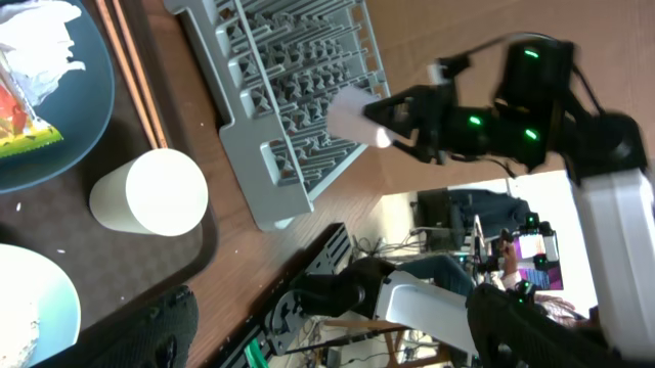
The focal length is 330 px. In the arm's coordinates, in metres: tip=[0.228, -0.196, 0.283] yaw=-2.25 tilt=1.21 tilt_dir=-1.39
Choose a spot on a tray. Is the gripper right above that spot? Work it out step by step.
Tray: pixel (124, 266)
Where the gripper would land: left of the image
Error right in the image ≈ 0.100 m
Error up in the image ≈ 0.029 m
Image right, in the arm's axes = (cos(yaw), sin(yaw)) = (cos(-2.25), sin(-2.25)) = (-0.628, -0.778)
Image up, in the arm's axes = (-sin(yaw), cos(yaw)) = (0.778, -0.628)
Move = error right * image right + error up * image up = 0.100 * (-0.628, -0.778) + 0.029 * (0.778, -0.628) = (-0.040, -0.096) m
New position = tip + move = (0.228, -0.196) + (-0.040, -0.096) = (0.188, -0.292) m
Length of the move = sqrt((-0.040)^2 + (-0.096)^2) = 0.104 m
Lined up (within 0.02 m)? 0.104 >= 0.02, so no
